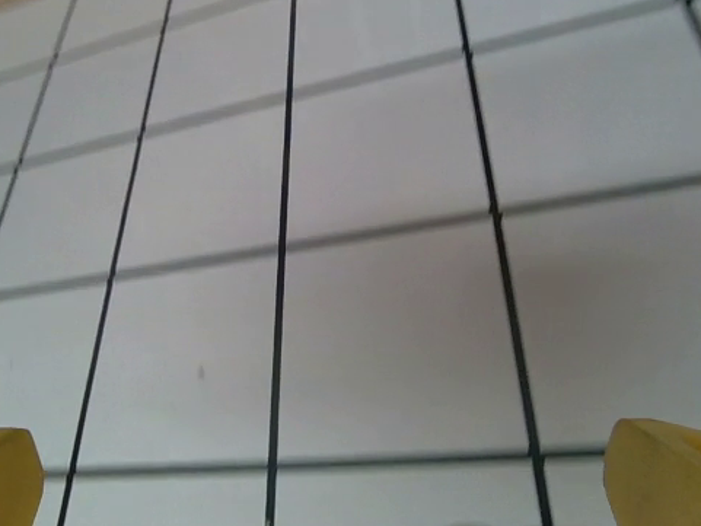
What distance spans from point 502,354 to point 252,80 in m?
0.22

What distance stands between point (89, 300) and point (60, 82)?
0.20 metres

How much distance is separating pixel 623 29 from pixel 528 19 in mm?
45

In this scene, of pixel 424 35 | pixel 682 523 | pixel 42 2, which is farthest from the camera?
pixel 42 2

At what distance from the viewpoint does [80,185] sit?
344 millimetres

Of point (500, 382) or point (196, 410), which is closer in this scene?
point (500, 382)

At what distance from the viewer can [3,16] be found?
18.94 inches

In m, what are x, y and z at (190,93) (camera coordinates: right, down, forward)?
(-0.101, -0.107, 0.353)

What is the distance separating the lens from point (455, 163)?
0.892 feet

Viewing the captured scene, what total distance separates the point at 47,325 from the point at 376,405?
7.44 inches

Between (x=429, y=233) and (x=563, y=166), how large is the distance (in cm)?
6.4

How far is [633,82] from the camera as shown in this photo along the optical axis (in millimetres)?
264

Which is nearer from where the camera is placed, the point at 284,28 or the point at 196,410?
the point at 196,410

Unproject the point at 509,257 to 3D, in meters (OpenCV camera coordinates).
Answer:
(0.065, -0.003, 0.243)

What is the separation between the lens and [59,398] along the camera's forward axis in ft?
0.91

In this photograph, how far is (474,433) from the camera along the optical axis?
0.709 feet

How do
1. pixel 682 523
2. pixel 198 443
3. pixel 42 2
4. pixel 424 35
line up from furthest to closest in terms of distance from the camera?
pixel 42 2 → pixel 424 35 → pixel 198 443 → pixel 682 523

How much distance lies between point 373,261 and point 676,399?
0.408ft

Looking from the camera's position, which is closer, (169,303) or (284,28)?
(169,303)

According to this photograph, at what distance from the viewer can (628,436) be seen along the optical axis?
9.1cm

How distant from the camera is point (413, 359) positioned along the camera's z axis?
0.772 feet

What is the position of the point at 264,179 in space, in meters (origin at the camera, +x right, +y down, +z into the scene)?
(-0.046, -0.044, 0.302)

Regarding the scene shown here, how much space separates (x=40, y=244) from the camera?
331 millimetres
